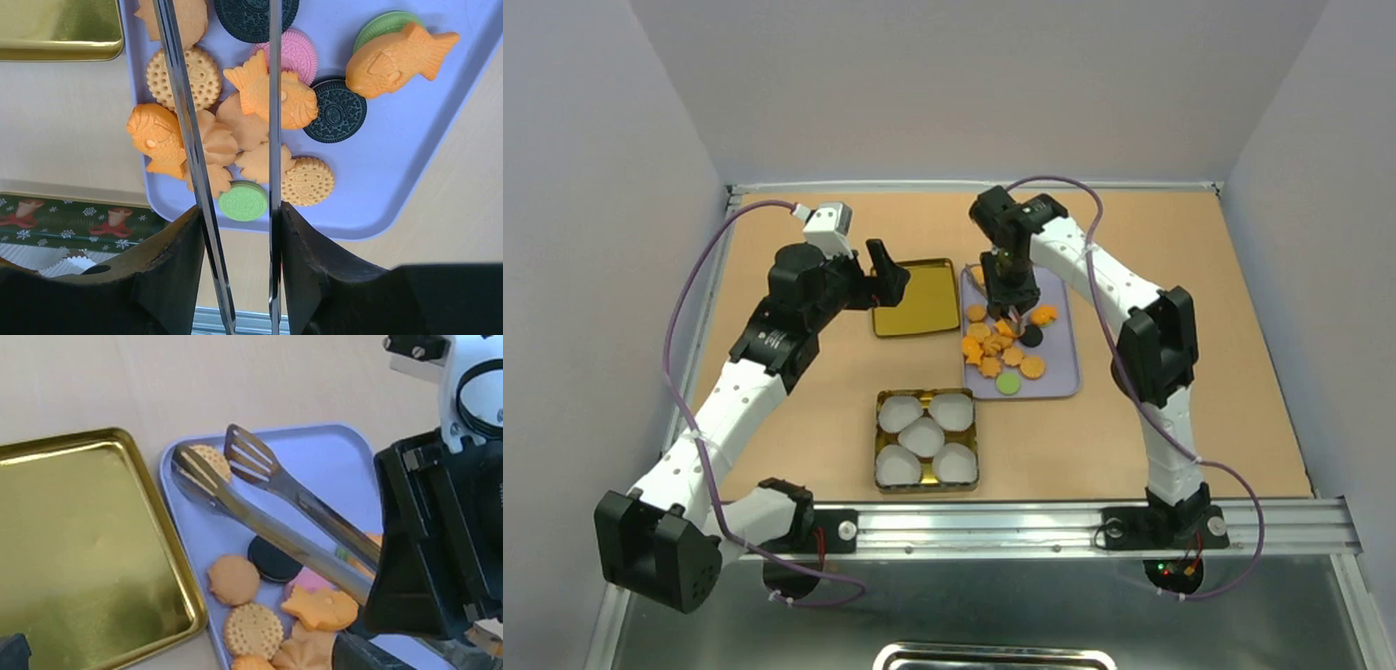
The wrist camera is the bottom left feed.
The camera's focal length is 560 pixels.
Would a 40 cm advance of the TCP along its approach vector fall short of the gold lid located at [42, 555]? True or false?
False
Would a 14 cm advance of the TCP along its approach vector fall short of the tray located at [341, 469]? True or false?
True
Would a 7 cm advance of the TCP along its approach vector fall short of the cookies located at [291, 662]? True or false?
True
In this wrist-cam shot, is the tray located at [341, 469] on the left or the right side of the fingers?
Right
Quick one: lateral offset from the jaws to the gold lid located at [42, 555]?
Left by 10.5 cm
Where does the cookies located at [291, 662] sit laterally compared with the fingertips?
Right by 7.1 cm
